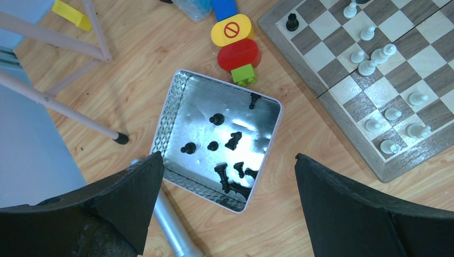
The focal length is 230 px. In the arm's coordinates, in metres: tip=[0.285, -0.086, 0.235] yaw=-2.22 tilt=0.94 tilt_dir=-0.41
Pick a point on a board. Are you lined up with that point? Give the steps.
Board: at (413, 22)
Where the gripper would land if lowered vertically: (268, 145)
Offset right in the image ≈ 0.177 m
Offset up in the image ≈ 0.158 m
Image right, in the arm's axes = (cos(yaw), sin(yaw)) = (cos(-2.22), sin(-2.22)) = (-0.605, -0.797)
Image up, in the arm's axes = (-sin(yaw), cos(yaw)) = (0.797, -0.605)
Move = offset right · image right + offset up · image up = 0.177 · (-0.605, -0.797) + 0.158 · (0.797, -0.605) = (0.019, -0.237) m
New position = tip + move = (0.285, -0.086) + (0.019, -0.237) = (0.304, -0.323) m
Distance to move = √(0.019² + (-0.237)²) = 0.238 m
Lined up (within 0.02 m)? 0.238 ≥ 0.02, so no
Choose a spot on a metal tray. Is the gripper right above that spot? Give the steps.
Metal tray: at (202, 96)
Where the gripper would land if lowered vertically: (268, 145)
Offset right in the image ≈ -0.116 m
Offset up in the image ≈ 0.077 m
Image right, in the arm's axes = (cos(yaw), sin(yaw)) = (cos(-2.22), sin(-2.22)) = (-0.605, -0.797)
Image up, in the arm's axes = (-sin(yaw), cos(yaw)) = (0.797, -0.605)
Move = offset right · image right + offset up · image up = -0.116 · (-0.605, -0.797) + 0.077 · (0.797, -0.605) = (0.132, 0.046) m
New position = tip + move = (0.285, -0.086) + (0.132, 0.046) = (0.417, -0.040) m
Distance to move = √(0.132² + 0.046²) = 0.140 m
Lined up (within 0.02 m)? 0.140 ≥ 0.02, so no
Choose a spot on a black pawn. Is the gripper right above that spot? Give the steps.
Black pawn: at (292, 24)
Where the gripper would land if lowered vertically: (268, 145)
Offset right in the image ≈ 0.031 m
Offset up in the image ≈ 0.164 m
Image right, in the arm's axes = (cos(yaw), sin(yaw)) = (cos(-2.22), sin(-2.22)) = (-0.605, -0.797)
Image up, in the arm's axes = (-sin(yaw), cos(yaw)) = (0.797, -0.605)
Move = offset right · image right + offset up · image up = 0.031 · (-0.605, -0.797) + 0.164 · (0.797, -0.605) = (0.112, -0.124) m
New position = tip + move = (0.285, -0.086) + (0.112, -0.124) = (0.397, -0.210) m
Distance to move = √(0.112² + (-0.124)²) = 0.167 m
Lined up (within 0.02 m)? 0.167 ≥ 0.02, so no
